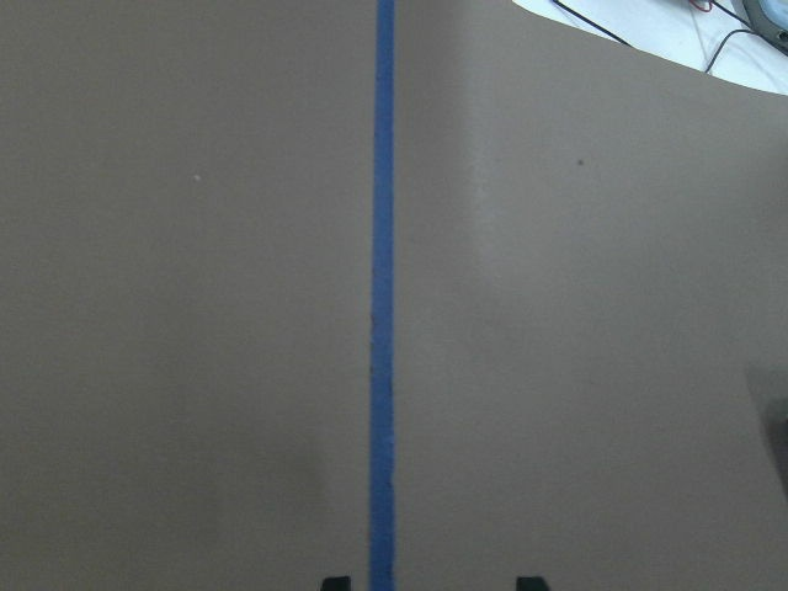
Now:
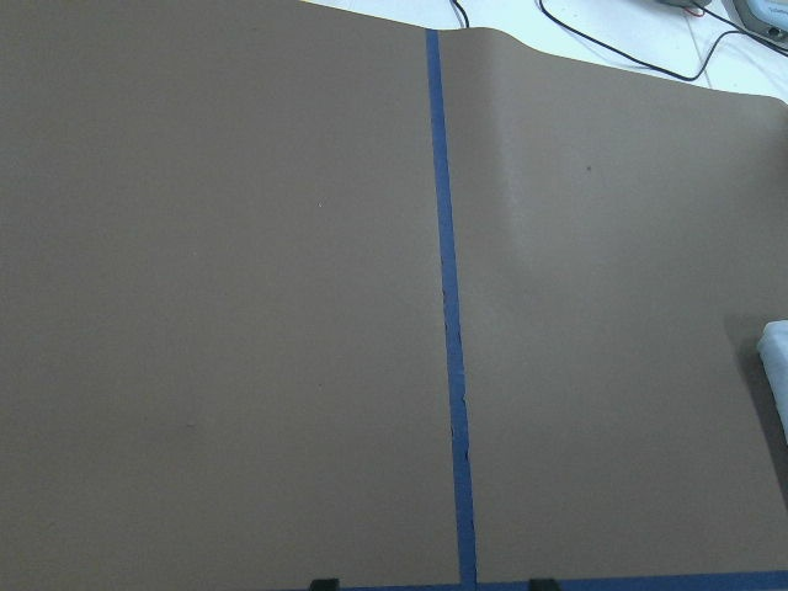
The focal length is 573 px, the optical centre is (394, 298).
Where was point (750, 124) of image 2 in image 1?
[774, 127]
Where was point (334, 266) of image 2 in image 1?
[208, 270]
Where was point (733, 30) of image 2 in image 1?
[741, 28]
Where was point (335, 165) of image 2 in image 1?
[230, 126]
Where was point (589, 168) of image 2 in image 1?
[581, 161]
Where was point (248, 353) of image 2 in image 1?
[43, 402]
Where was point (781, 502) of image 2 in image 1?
out of view
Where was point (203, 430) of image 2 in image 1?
out of view
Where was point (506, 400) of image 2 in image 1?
[450, 484]
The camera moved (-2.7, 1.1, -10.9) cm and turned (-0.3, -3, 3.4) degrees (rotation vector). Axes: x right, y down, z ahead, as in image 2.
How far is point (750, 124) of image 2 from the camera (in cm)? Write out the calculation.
Same point in image 1: (774, 127)
Lens distortion: small
With the camera's turn undone = (774, 127) rotated by (0.3, 3, -3.4) degrees = (808, 93)
Parallax in x = 808 - 750 = 58 px
Pixels from centre = 808 - 394 = 414 px
Depth = (focal length * move right - pixels from centre * move ahead) / parallax = (573 * (-2.7) - 414 * (-10.9)) / 58 = (-1547.1 - (-4512.6)) / 58 = 2965.5 / 58 = 51.1 cm
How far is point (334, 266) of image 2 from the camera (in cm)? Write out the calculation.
Same point in image 1: (208, 270)
Lens distortion: small
With the camera's turn undone = (208, 270) rotated by (0.3, 3, -3.4) degrees = (239, 277)
Parallax in x = 239 - 334 = -95 px
Pixels from centre = 239 - 394 = -155 px
Depth = (focal length * move right - pixels from centre * move ahead) / parallax = (573 * (-2.7) - (-155) * (-10.9)) / (-95) = (-1547.1 - 1689.5) / (-95) = -3236.6 / (-95) = 34.1 cm
